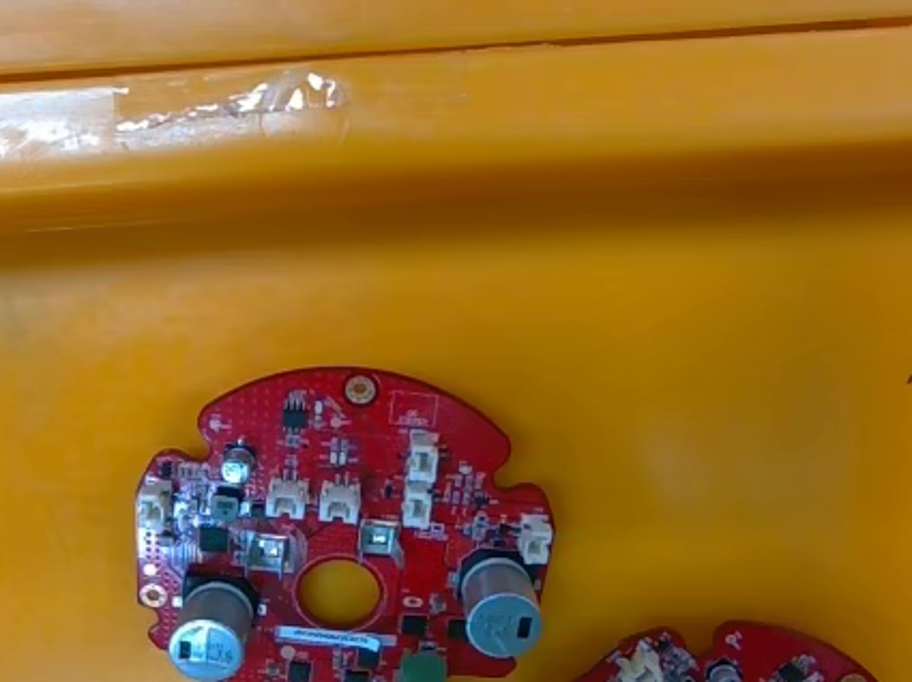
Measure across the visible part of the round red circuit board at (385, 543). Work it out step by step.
Actual size ≈ 9.2 cm
Endpoints: (138, 543), (550, 543)
Apparent size = 550 - 138 = 412 px
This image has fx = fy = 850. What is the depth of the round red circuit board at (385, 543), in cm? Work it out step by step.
Depth = focal length · actual size / apparent size = 850 · 9.2 / 412 = 19.0 cm
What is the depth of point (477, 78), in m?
0.115
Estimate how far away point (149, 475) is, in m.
0.183
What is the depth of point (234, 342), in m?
0.186
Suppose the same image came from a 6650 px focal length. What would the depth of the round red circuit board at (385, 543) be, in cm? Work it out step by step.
Depth = focal length · actual size / apparent size = 6650 · 9.2 / 412 = 148.5 cm
